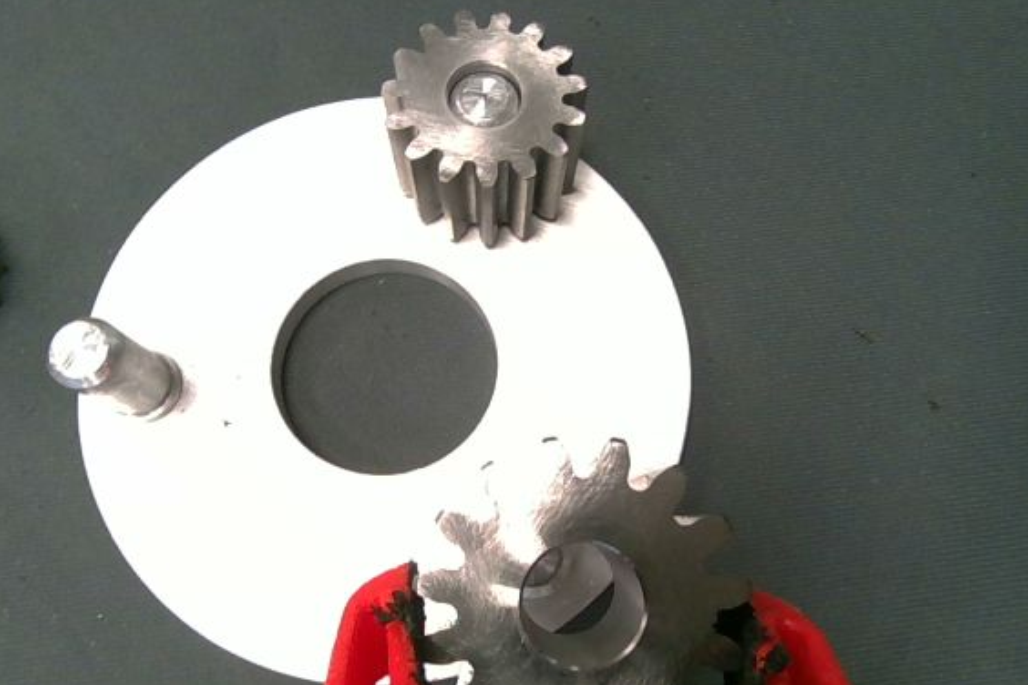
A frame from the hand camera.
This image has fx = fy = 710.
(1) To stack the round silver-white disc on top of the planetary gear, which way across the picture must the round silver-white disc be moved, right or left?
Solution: Right.
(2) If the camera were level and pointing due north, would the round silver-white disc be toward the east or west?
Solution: West.
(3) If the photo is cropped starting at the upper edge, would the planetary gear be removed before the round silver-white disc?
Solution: Yes.
